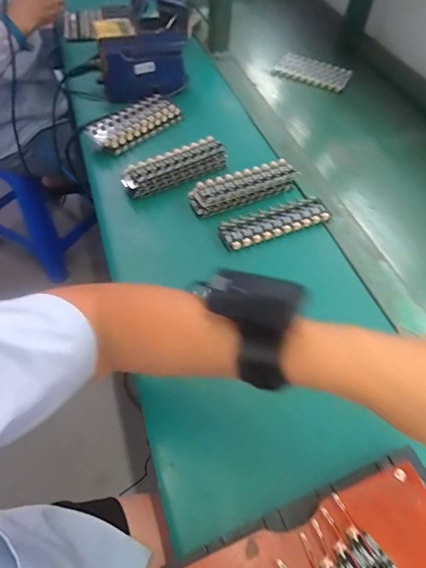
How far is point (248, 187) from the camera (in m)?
0.568
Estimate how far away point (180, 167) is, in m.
0.583
